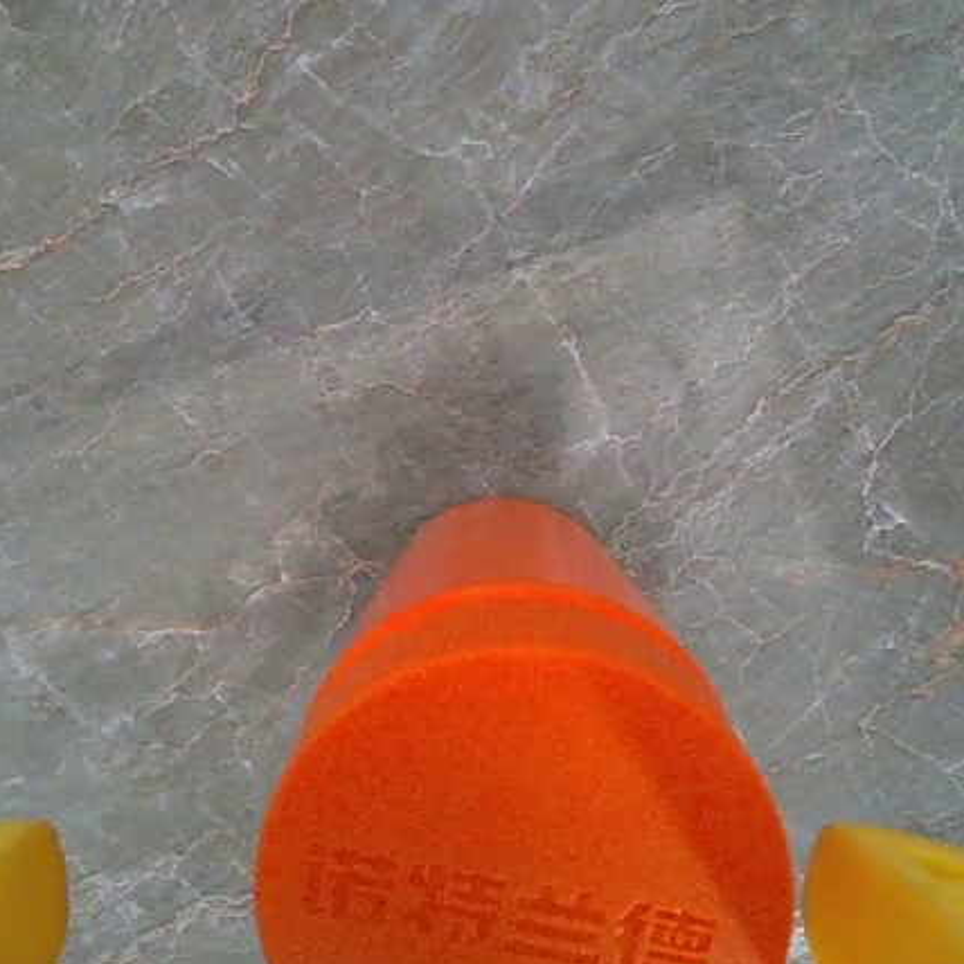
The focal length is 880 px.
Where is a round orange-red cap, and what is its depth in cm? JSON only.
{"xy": [523, 861], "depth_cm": 8.9}
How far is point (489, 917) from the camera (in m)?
0.09
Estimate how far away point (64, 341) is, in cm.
18.7
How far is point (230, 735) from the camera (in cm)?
19.6
